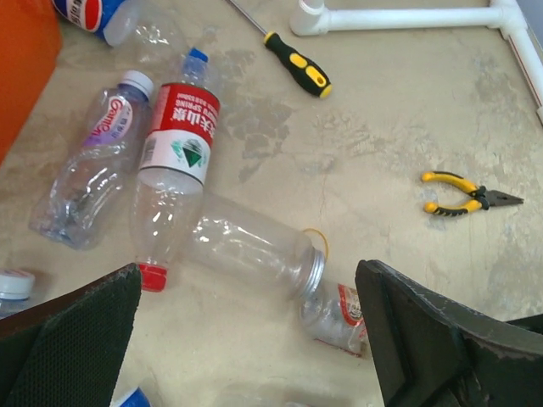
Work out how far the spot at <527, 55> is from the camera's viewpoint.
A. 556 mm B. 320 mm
A
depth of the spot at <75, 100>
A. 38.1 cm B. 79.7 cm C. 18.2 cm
A
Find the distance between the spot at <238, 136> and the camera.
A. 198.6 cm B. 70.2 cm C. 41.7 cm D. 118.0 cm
C
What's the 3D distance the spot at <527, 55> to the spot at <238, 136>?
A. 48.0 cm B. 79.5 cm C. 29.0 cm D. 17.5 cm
A
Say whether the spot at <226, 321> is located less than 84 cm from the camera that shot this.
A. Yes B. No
A
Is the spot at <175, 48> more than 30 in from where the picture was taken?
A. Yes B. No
B
